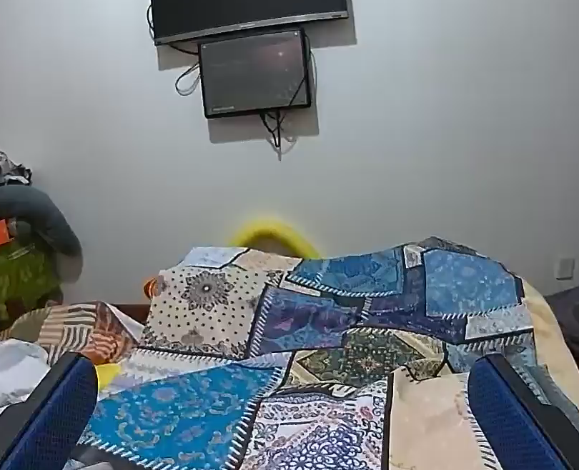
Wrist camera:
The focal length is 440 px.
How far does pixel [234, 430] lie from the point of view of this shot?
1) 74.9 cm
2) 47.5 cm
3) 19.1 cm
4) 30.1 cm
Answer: 2)
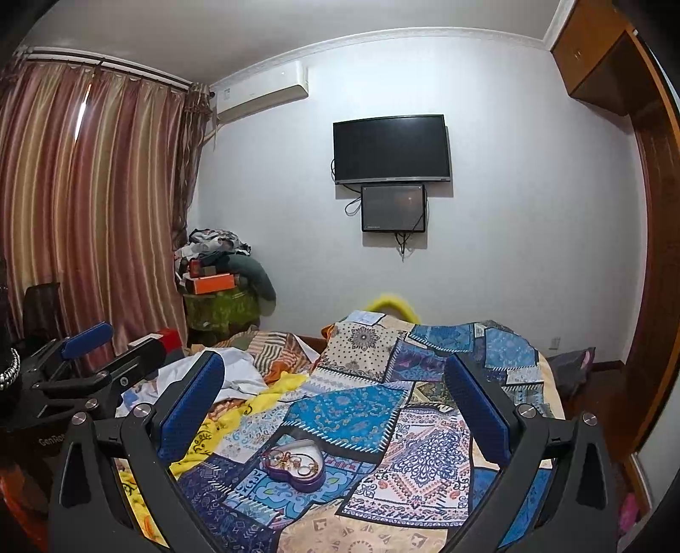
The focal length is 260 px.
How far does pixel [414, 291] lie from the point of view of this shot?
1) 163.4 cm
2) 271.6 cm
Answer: 1)
